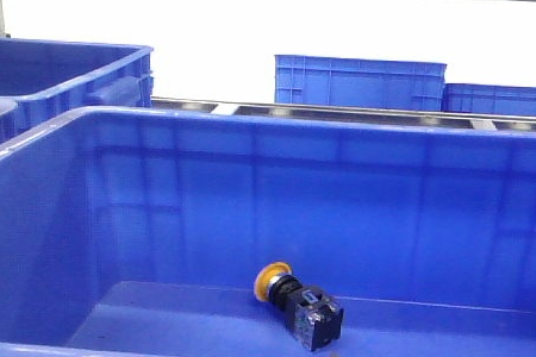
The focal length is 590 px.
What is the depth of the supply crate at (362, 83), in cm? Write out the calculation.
True size: about 42.1 cm
Edge pixels: (275, 78), (443, 87)
Size in pixels = sqrt((443 - 275)^2 + (87 - 78)^2) = 168 px
Distance = focal length * true size / size in pixels = 590 * 42.1 / 168 = 147.9 cm
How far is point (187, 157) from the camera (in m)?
0.480
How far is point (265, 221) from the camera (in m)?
0.500
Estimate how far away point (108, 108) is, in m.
0.472
